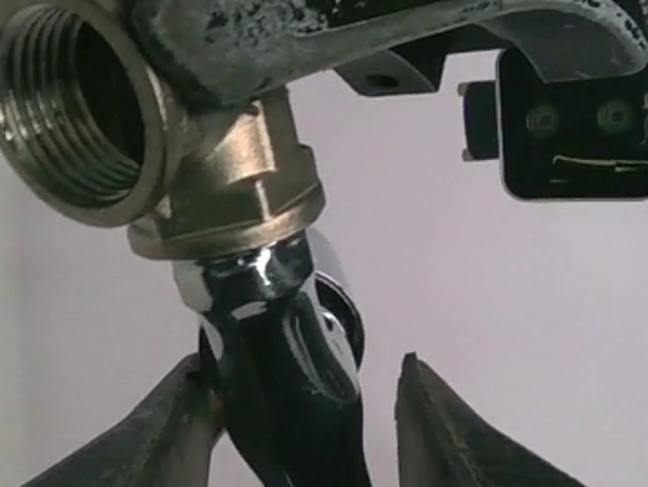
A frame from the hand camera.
Looking through the camera, pixel [42, 269] is about 76.7 cm away.
The segment joining pixel [233, 144] and pixel [638, 242] has a length of 73.2 cm.
Weighing pixel [599, 31] against pixel [233, 144] for camera distance, the nearer is pixel [233, 144].
